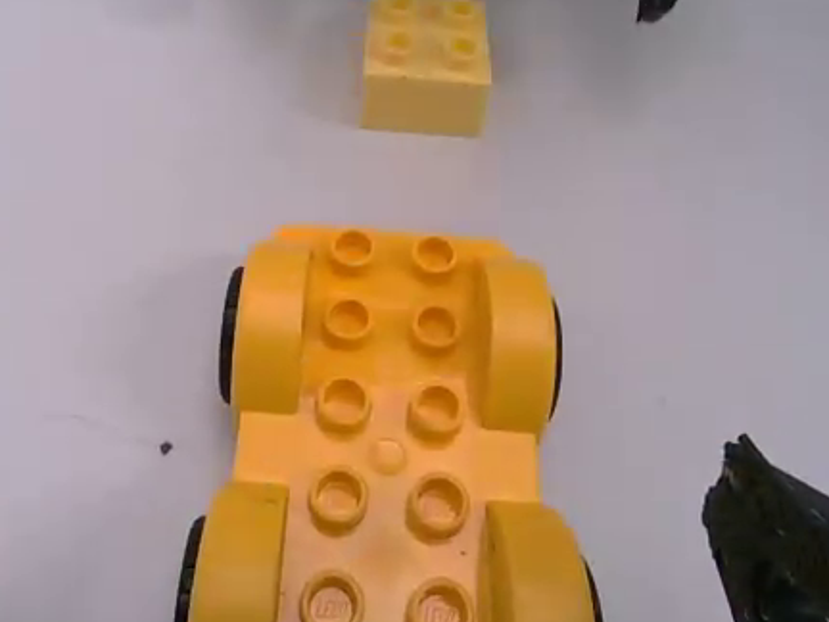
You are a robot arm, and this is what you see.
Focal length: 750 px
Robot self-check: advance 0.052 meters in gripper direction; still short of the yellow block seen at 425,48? yes
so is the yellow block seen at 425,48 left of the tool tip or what no
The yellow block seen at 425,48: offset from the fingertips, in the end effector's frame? right: 0.023 meters, then up: 0.029 meters, then forward: 0.125 meters
